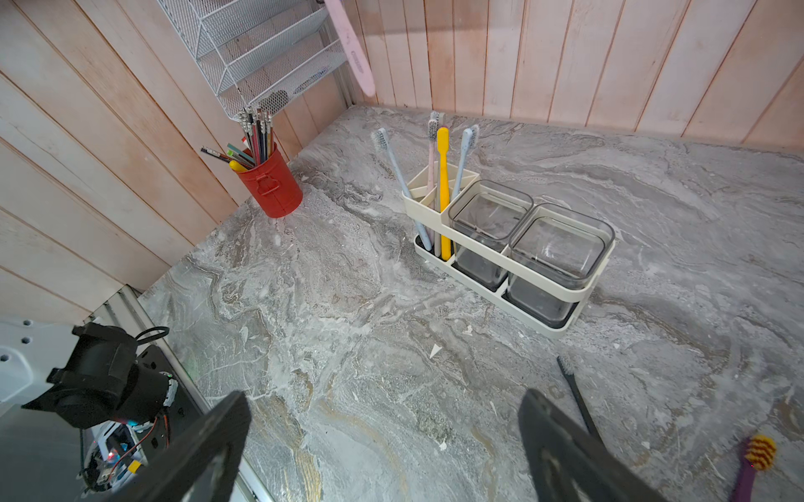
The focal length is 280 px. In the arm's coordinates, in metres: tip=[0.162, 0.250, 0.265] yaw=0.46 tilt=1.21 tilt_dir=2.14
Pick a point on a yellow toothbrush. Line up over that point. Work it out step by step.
Yellow toothbrush: at (443, 191)
Spot straight below the gripper: (455, 480)
Error right in the image ≈ 0.036 m (measured parallel to the ground, though from here the point appears left of the landing spot)
Error up in the image ≈ 0.255 m
Image right, in the arm's axes = (cos(yaw), sin(yaw)) = (cos(0.46), sin(0.46)) = (0.896, 0.444)
Image up, in the arm's axes = (-sin(yaw), cos(yaw)) = (-0.444, 0.896)
Move = error right × image right + error up × image up = 0.036 × (0.896, 0.444) + 0.255 × (-0.444, 0.896) = (-0.081, 0.244) m
Goal = tip + move = (0.162, 0.250) + (-0.081, 0.244) = (0.081, 0.494) m
Distance to move = √((-0.081)² + 0.244²) = 0.257 m
Lined up before moving (within 0.02 m)? 0.257 ≥ 0.02, so no
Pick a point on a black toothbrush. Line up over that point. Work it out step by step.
Black toothbrush: at (575, 400)
Spot straight below the gripper: (455, 480)
Error right in the image ≈ 0.134 m
Error up in the image ≈ 0.061 m
Image right, in the arm's axes = (cos(yaw), sin(yaw)) = (cos(0.46), sin(0.46)) = (0.896, 0.444)
Image up, in the arm's axes = (-sin(yaw), cos(yaw)) = (-0.444, 0.896)
Move = error right × image right + error up × image up = 0.134 × (0.896, 0.444) + 0.061 × (-0.444, 0.896) = (0.093, 0.114) m
Goal = tip + move = (0.162, 0.250) + (0.093, 0.114) = (0.255, 0.364) m
Distance to move = √(0.093² + 0.114²) = 0.147 m
Lined up before moving (within 0.02 m)? 0.147 ≥ 0.02, so no
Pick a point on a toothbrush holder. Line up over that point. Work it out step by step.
Toothbrush holder: at (581, 291)
Spot straight below the gripper: (455, 480)
Error right in the image ≈ 0.142 m
Error up in the image ≈ 0.119 m
Image right, in the arm's axes = (cos(yaw), sin(yaw)) = (cos(0.46), sin(0.46)) = (0.896, 0.444)
Image up, in the arm's axes = (-sin(yaw), cos(yaw)) = (-0.444, 0.896)
Move = error right × image right + error up × image up = 0.142 × (0.896, 0.444) + 0.119 × (-0.444, 0.896) = (0.074, 0.170) m
Goal = tip + move = (0.162, 0.250) + (0.074, 0.170) = (0.236, 0.420) m
Distance to move = √(0.074² + 0.170²) = 0.185 m
Lined up before moving (within 0.02 m)? 0.185 ≥ 0.02, so no
